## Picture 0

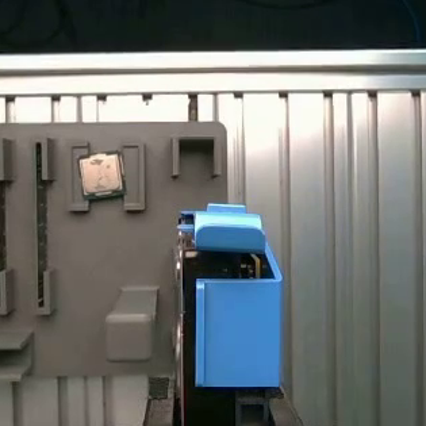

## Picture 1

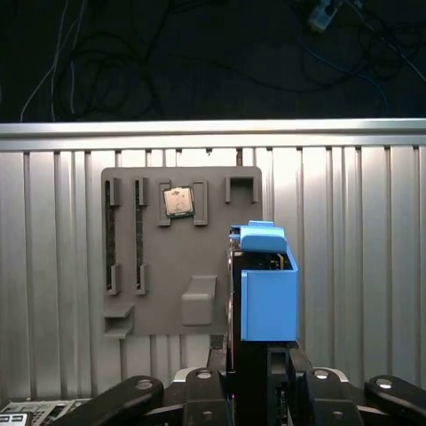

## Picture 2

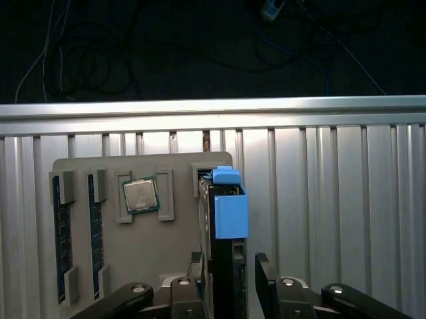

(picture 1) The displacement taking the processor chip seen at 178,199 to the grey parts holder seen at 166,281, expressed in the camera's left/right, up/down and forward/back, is 1.9 cm left, 10.7 cm down and 1.3 cm forward.
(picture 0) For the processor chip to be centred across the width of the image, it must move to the right.
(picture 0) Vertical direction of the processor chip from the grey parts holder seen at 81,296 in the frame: up
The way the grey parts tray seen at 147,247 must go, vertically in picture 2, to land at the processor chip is up.
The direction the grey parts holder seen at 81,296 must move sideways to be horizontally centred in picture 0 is right.
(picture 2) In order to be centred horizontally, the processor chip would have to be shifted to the right.
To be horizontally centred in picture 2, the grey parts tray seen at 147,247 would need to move right.
